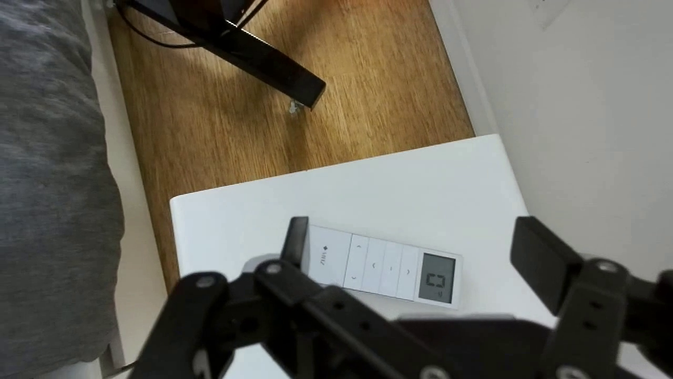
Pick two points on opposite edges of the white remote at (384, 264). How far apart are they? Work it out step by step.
Physical size ≈ 4.4 cm
Edges: (378, 294), (389, 241)
Apparent size = √((389 − 378)² + (294 − 241)²) = 54 px
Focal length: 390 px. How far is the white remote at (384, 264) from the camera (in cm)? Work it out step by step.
Depth = focal length × physical size ÷ apparent size = 390 × 4.4 ÷ 54 = 31.8 cm
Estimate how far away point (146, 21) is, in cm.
102.7
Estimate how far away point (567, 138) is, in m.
0.742
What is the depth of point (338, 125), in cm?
101.5
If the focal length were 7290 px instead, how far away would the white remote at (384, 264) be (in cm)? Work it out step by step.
Depth = focal length × physical size ÷ apparent size = 7290 × 4.4 ÷ 54 = 594.0 cm
